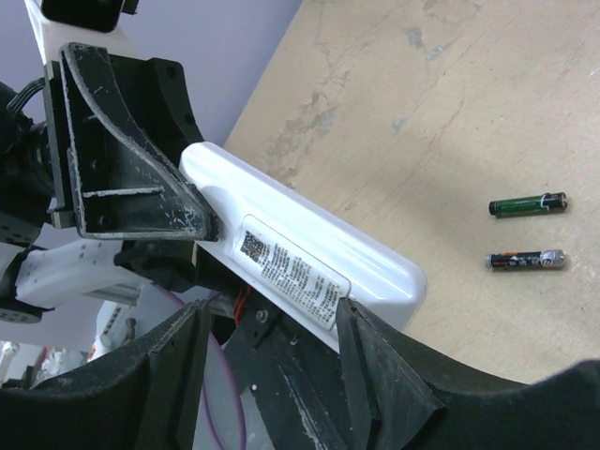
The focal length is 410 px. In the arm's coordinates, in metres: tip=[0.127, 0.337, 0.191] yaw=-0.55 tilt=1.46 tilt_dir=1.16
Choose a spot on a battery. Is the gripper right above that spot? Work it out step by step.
Battery: pixel (549, 258)
Going straight down, the gripper lands at: (320, 316)
Gap right in the picture ~ 0.046 m
Gap up in the picture ~ 0.053 m
Picture right, in the arm's axes = (cos(yaw), sin(yaw)) = (cos(-0.55), sin(-0.55)) = (0.853, -0.523)
Picture up, in the arm's axes = (-sin(yaw), cos(yaw)) = (0.523, 0.853)
Move = gap right * picture right + gap up * picture up = 0.046 * (0.853, -0.523) + 0.053 * (0.523, 0.853) = (0.067, 0.021) m
Target = tip + move = (0.127, 0.337) + (0.067, 0.021) = (0.194, 0.358) m
Length of the move = sqrt(0.067**2 + 0.021**2) = 0.070 m
Lined up (within 0.02 m)? 0.070 >= 0.02, so no
